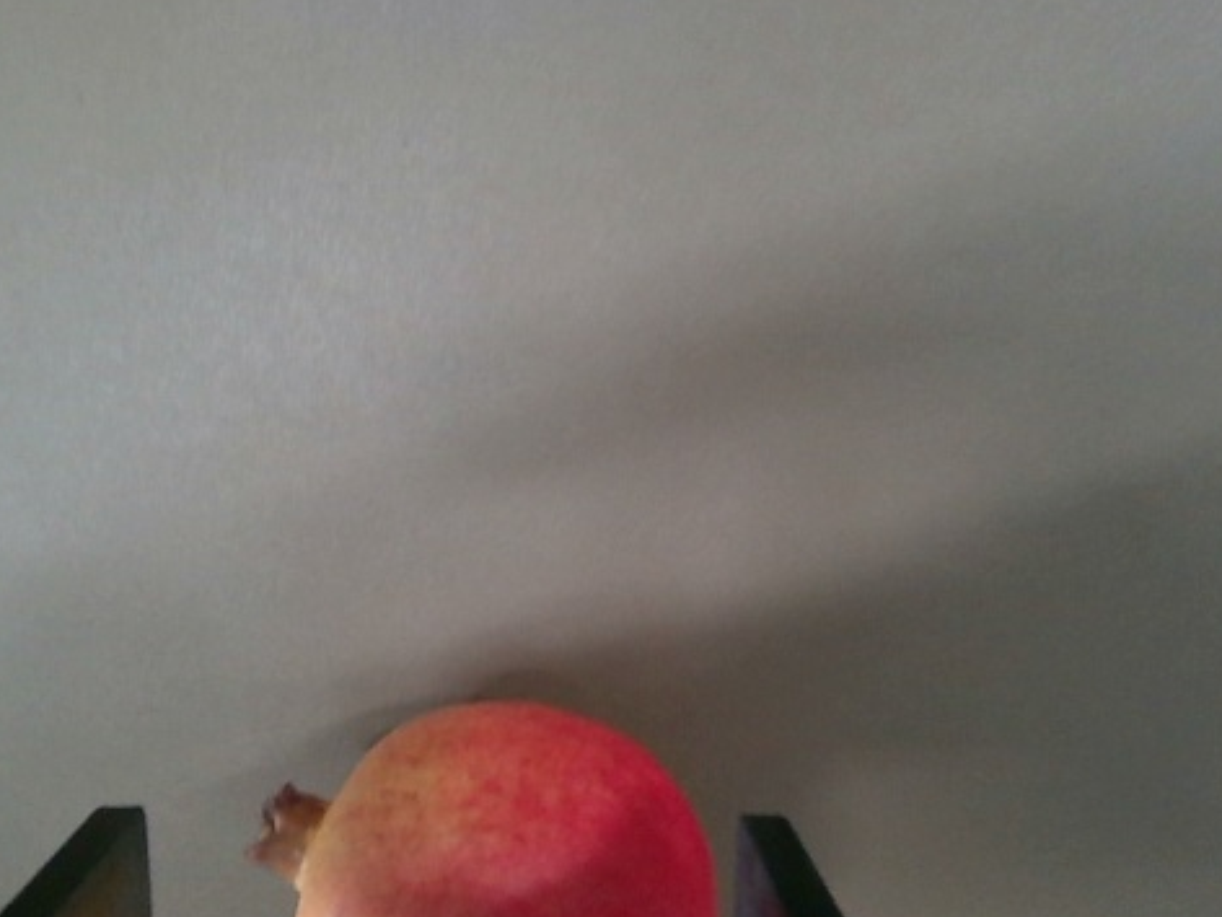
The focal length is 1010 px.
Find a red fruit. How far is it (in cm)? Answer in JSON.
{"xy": [506, 884], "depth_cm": 15.4}
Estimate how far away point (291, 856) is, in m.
0.183
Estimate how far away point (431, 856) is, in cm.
15.7
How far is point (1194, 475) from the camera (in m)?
0.189
